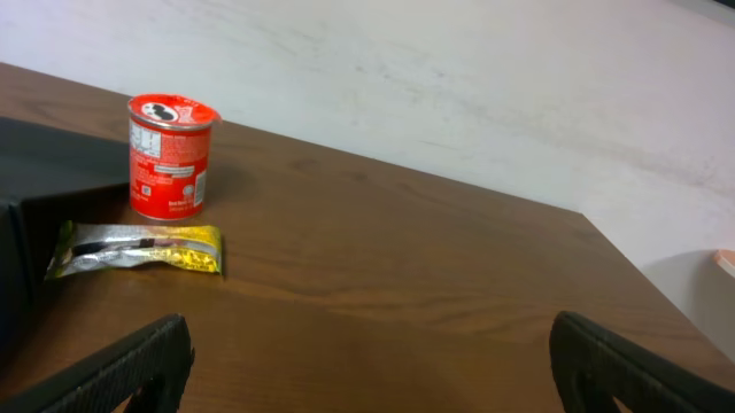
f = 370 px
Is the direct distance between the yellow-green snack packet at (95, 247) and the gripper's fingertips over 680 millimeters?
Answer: nope
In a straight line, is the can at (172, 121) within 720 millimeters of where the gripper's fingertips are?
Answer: yep
